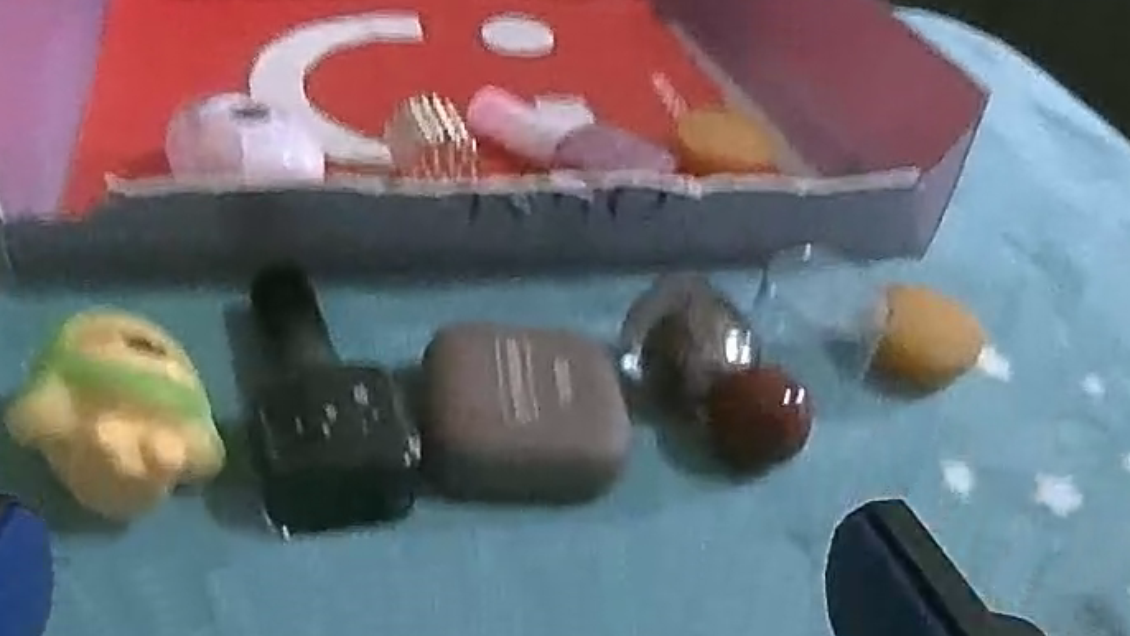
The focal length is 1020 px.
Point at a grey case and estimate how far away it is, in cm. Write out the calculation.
Pixel: (526, 412)
Edge pixels: (419, 414), (628, 414)
Size in pixels = 628 - 419 = 209 px
Actual size ~ 4.9 cm
Depth = focal length * actual size / size in pixels = 1020 * 4.9 / 209 = 23.9 cm
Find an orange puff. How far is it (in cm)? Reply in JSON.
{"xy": [924, 333], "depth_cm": 27.8}
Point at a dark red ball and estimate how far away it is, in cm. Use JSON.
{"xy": [760, 420], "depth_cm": 23.6}
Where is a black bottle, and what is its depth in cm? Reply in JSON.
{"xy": [323, 429], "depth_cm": 21.5}
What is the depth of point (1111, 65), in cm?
109.8
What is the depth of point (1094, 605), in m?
0.212
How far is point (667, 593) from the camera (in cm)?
21.1
